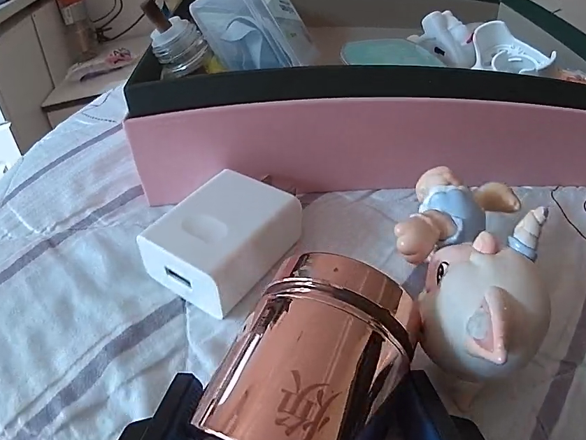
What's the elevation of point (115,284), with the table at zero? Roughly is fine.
Point (115,284) is 0 mm above the table.
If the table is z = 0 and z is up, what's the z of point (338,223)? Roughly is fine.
Measured up from the table, point (338,223) is at 0 mm.
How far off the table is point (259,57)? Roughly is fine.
Relative to the table, the height of point (259,57) is 48 mm.
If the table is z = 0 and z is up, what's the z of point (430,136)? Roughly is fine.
Relative to the table, the height of point (430,136) is 27 mm.
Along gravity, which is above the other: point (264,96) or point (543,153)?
The one that's higher is point (264,96).
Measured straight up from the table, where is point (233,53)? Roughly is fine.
Point (233,53) is 50 mm above the table.
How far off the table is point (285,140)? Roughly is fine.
Point (285,140) is 26 mm above the table.
